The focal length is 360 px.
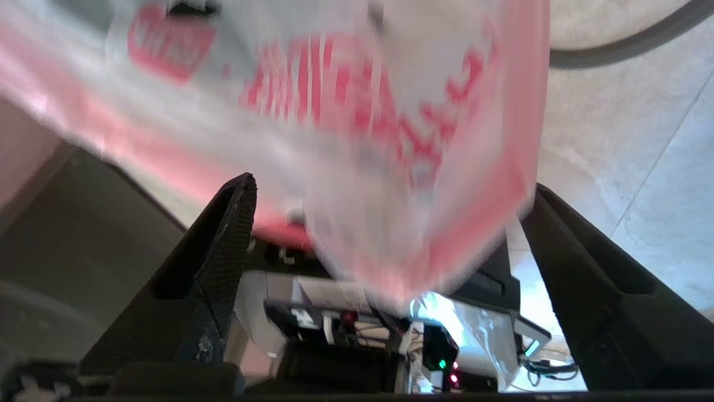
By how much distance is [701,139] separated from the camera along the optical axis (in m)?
0.460

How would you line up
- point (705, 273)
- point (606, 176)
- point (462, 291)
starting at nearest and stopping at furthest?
point (462, 291) → point (606, 176) → point (705, 273)

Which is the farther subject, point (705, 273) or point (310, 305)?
point (705, 273)

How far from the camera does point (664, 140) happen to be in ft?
1.550

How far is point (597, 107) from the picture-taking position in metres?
0.449

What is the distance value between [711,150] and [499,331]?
37.3 centimetres

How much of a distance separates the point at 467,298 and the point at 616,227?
0.406 meters

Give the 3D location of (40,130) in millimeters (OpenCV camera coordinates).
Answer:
(-523, -116, 576)

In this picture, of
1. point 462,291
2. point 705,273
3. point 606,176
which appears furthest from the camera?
point 705,273

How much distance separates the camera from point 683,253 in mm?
663

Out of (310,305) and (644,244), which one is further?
(644,244)

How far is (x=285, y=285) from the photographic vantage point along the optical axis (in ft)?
1.535

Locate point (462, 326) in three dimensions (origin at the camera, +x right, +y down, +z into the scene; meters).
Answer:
(0.135, 0.164, 0.467)

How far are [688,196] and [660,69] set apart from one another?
26.8cm

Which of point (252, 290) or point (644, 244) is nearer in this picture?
point (252, 290)

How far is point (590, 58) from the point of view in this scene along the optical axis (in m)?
0.399

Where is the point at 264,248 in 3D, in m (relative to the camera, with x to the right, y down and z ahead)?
(-0.125, 0.062, 0.468)

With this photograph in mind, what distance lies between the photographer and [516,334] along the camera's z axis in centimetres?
51.1

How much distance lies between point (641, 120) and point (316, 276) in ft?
1.512

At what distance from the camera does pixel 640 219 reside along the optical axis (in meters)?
0.610

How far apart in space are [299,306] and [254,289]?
2.64 inches

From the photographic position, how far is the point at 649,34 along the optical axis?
36.6 centimetres

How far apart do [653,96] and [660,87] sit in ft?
0.043
